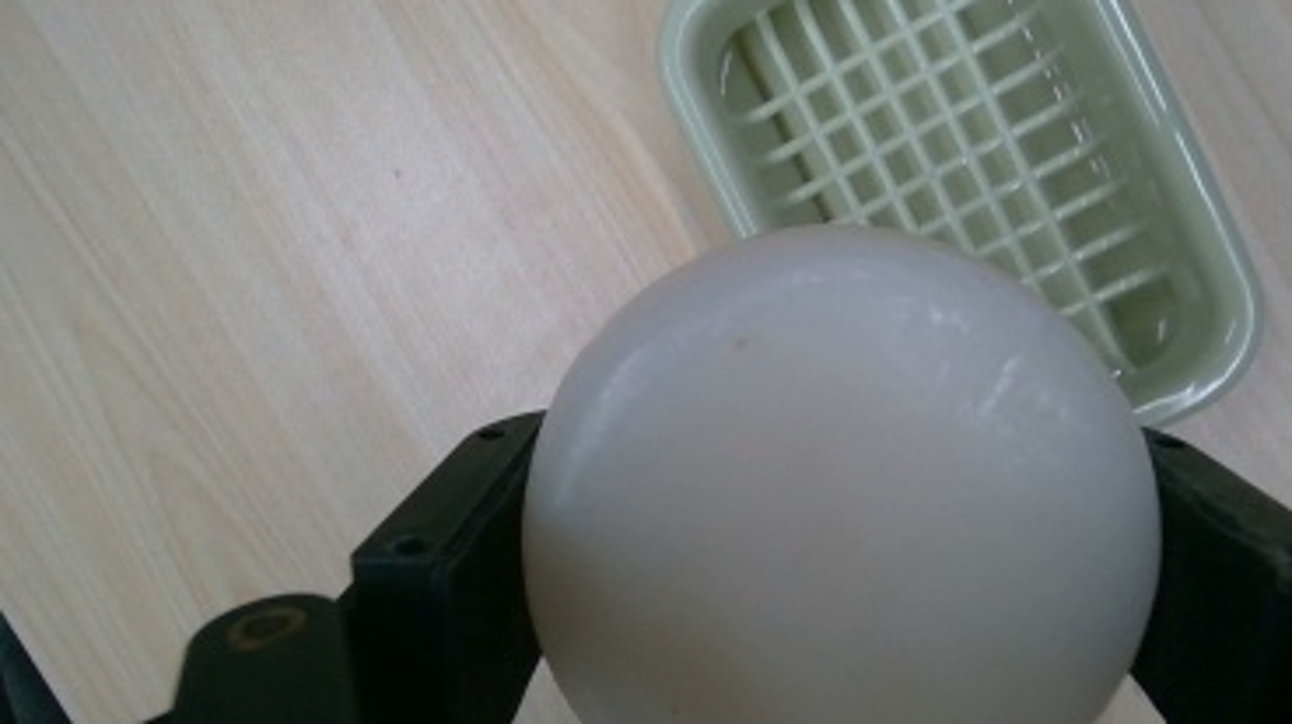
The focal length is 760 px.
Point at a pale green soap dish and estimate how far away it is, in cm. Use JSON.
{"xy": [950, 113], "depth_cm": 16.1}
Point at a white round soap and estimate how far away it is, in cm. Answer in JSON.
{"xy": [842, 512], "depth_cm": 7.2}
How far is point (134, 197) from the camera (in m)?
0.201
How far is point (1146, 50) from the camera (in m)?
0.139
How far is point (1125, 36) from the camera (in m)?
0.139
